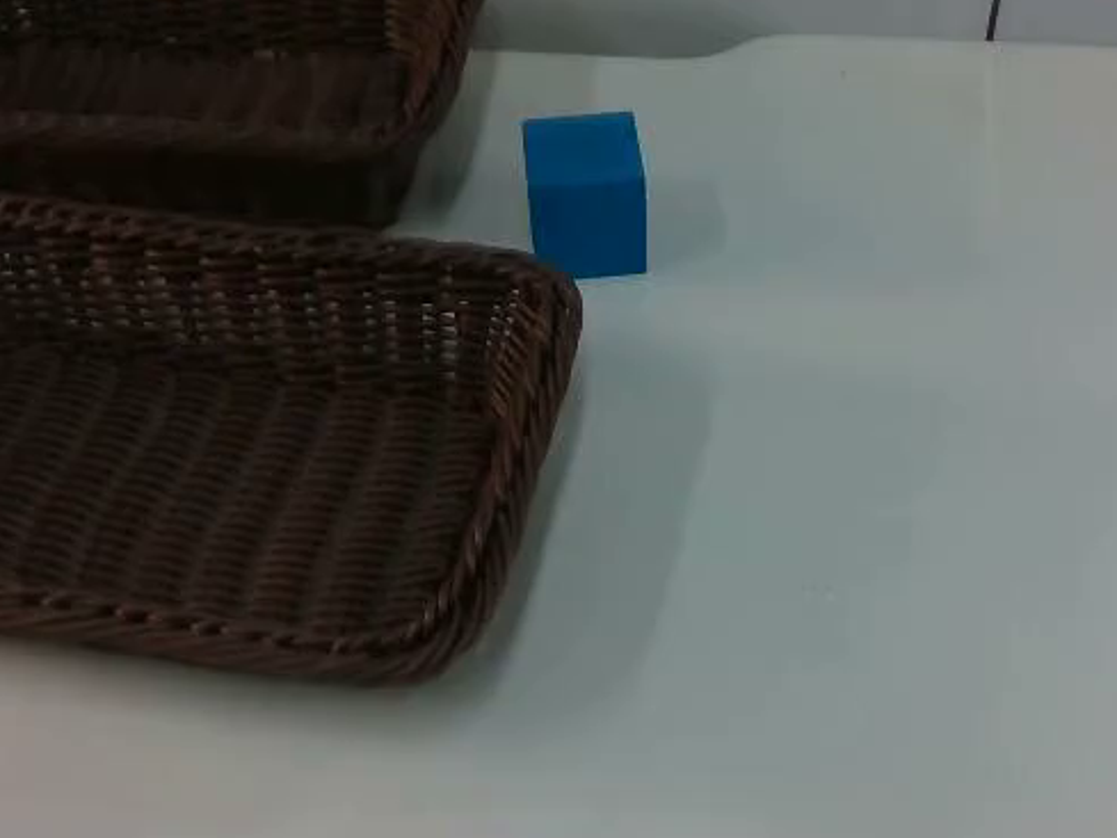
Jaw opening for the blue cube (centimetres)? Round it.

5 centimeters

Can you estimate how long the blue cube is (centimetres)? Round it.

7 centimeters

